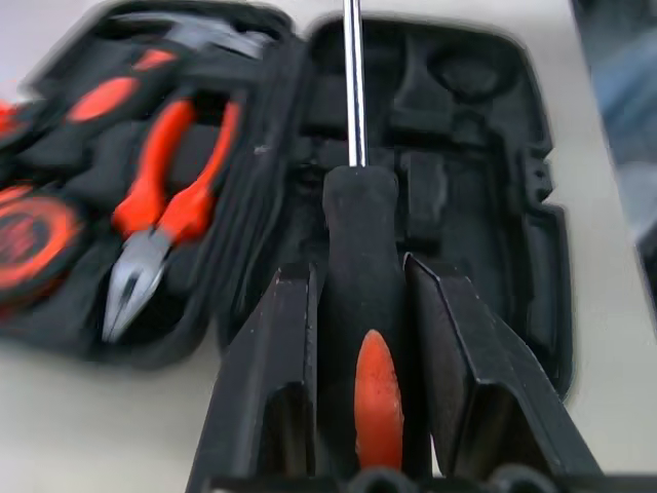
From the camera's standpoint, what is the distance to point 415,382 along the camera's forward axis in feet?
0.246

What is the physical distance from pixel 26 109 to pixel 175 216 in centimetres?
12.3

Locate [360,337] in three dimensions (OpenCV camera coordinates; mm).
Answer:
(6, 16, 75)

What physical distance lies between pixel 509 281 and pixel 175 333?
0.480ft

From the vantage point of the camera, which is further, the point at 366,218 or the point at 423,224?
the point at 423,224

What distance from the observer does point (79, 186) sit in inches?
7.95

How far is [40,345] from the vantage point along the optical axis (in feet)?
0.516

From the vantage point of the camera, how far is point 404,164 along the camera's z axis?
21.1 centimetres

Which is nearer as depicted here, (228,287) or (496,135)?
(228,287)

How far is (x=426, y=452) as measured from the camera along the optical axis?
0.068 meters

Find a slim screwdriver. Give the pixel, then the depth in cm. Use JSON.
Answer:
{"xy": [356, 221], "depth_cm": 9.1}

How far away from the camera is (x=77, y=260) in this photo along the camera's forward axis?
182 millimetres

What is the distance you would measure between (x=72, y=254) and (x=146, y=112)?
0.095 m

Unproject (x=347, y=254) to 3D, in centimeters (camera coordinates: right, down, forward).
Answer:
(0.4, 0.1, 8.6)

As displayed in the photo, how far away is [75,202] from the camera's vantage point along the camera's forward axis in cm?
19.5

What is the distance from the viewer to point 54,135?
8.41 inches

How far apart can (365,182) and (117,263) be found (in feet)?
0.435

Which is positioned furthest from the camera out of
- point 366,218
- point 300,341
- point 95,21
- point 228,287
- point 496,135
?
point 95,21
